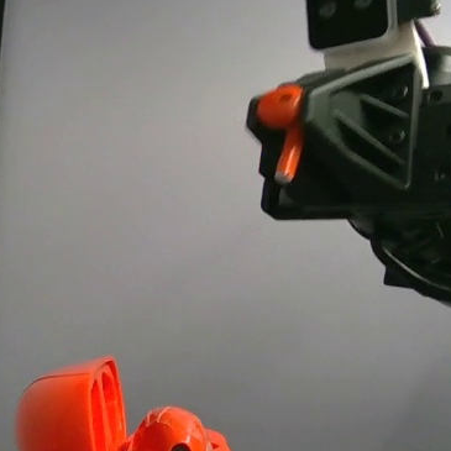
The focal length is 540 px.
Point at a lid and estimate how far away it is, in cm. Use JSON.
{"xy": [72, 421], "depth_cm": 8.9}
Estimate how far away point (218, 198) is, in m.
0.83
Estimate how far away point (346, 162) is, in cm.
20.0
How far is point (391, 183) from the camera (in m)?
0.21
